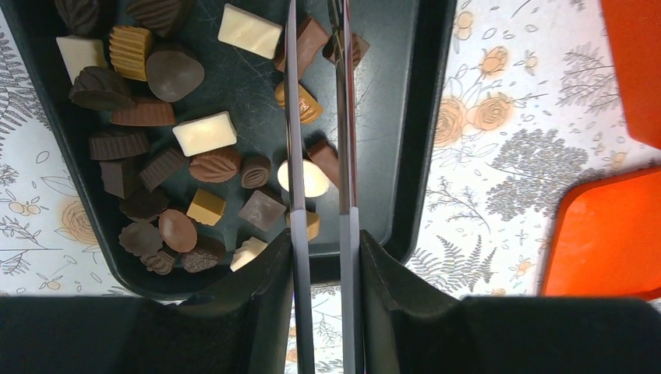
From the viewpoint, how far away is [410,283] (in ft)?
0.28

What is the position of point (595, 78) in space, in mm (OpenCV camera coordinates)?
(203, -87, 254)

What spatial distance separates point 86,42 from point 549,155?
1.120 ft

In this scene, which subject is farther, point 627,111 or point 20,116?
point 627,111

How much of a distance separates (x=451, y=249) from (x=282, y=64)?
0.23m

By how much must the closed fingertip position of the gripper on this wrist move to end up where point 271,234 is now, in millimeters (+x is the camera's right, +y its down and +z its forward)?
(-49, 18, 132)

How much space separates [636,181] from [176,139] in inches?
15.69

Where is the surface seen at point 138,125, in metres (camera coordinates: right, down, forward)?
(-0.127, -0.043, 0.218)

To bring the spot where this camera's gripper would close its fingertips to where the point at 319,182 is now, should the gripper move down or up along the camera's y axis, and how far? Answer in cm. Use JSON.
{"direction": "up", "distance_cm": 2.5}

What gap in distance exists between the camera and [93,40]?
18.5 centimetres

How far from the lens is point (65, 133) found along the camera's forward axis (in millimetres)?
198

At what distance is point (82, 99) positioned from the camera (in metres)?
0.18

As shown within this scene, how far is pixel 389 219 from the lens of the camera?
0.29 meters

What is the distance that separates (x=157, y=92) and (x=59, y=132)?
0.06 meters

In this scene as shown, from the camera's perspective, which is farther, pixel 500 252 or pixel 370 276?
pixel 500 252

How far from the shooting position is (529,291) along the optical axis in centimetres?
37.1

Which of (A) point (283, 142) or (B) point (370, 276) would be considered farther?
(A) point (283, 142)

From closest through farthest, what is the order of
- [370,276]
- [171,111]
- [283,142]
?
[370,276] → [171,111] → [283,142]

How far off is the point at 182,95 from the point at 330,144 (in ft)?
0.34

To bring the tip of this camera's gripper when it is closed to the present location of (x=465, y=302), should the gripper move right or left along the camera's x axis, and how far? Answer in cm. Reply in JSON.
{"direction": "right", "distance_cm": 1.9}

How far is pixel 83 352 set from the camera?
0.101ft

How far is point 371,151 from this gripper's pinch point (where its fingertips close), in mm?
124

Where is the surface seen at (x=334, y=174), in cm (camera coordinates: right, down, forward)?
(0.2, -1.1, 24.1)

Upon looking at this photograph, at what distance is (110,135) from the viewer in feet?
0.68

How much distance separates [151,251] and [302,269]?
6.98 inches

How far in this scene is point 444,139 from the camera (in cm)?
26.3

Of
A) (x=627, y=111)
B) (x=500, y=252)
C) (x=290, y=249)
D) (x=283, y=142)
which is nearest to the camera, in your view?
(x=290, y=249)
